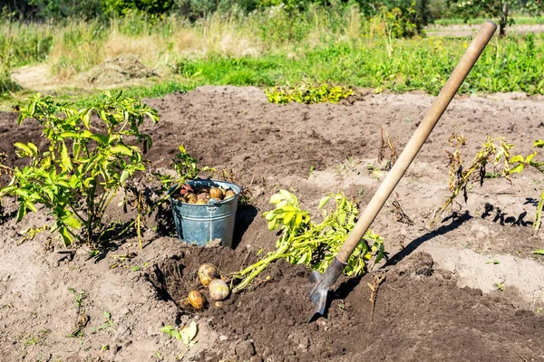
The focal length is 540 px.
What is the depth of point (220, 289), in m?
3.13
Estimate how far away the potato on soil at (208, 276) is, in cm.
329.1
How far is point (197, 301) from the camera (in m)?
3.09
